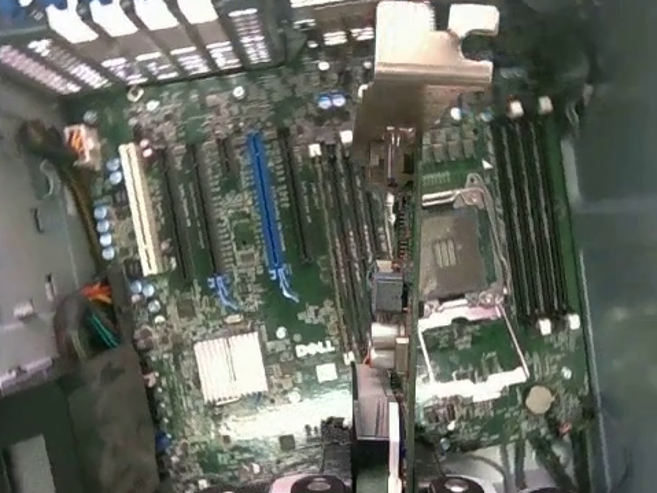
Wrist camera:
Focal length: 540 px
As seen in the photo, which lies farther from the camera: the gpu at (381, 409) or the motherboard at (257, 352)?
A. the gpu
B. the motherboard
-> B. the motherboard
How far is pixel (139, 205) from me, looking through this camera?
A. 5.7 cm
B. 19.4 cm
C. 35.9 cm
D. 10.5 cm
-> C. 35.9 cm
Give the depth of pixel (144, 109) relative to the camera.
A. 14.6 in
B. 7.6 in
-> A. 14.6 in
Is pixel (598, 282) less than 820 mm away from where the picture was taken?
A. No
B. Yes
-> B. Yes
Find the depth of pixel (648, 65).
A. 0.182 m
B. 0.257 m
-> B. 0.257 m
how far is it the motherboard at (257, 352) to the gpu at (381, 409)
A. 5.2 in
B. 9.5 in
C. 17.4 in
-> B. 9.5 in
